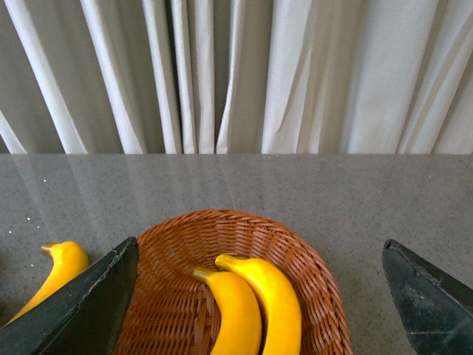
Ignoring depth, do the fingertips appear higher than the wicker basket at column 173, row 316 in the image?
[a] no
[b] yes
b
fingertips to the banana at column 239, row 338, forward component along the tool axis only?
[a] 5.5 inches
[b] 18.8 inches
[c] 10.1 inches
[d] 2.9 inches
d
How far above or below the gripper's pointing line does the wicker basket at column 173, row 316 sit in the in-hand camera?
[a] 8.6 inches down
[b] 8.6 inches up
a
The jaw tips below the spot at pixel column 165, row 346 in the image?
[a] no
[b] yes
a
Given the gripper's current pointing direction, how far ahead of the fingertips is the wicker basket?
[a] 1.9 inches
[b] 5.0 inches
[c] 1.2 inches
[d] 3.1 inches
b
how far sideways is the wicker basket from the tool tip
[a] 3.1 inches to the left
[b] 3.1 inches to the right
a
